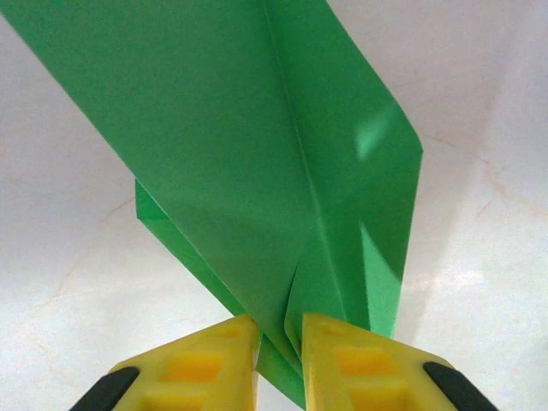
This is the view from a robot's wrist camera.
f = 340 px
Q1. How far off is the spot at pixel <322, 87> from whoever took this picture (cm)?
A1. approximately 9.8 centimetres

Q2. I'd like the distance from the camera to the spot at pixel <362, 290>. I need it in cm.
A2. approximately 11.0 centimetres

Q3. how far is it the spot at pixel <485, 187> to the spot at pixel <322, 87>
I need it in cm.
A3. approximately 6.4 centimetres

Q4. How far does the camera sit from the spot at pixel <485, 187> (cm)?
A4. approximately 11.0 centimetres

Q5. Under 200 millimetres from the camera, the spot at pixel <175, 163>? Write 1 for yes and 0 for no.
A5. 1

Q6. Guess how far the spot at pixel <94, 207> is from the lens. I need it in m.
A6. approximately 0.120 metres

